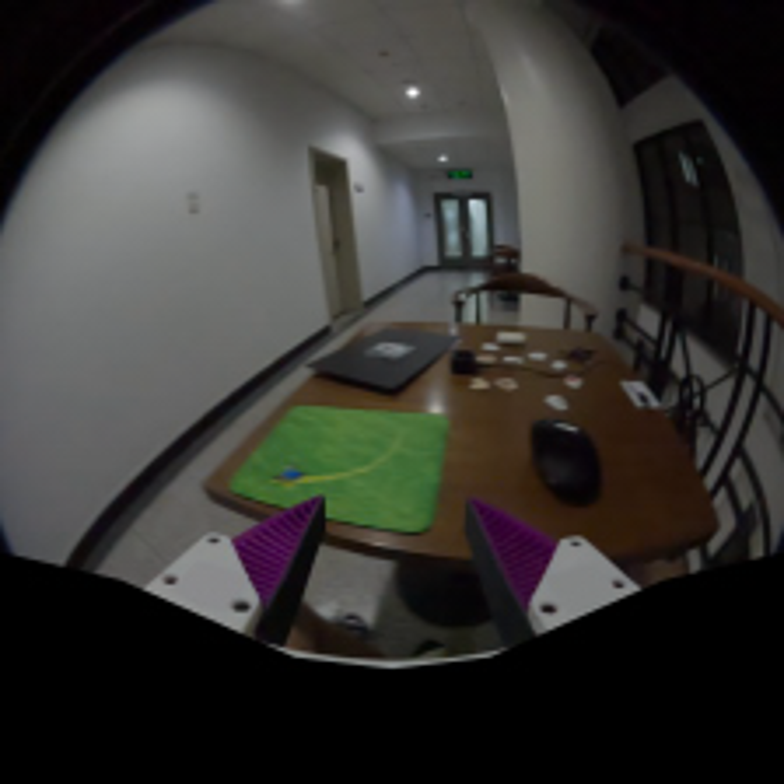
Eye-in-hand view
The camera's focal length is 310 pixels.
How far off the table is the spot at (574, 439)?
6.2 cm.
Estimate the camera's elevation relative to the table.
25.9 cm.
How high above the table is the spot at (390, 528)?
0.0 cm.
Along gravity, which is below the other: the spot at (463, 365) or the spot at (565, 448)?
The spot at (463, 365).
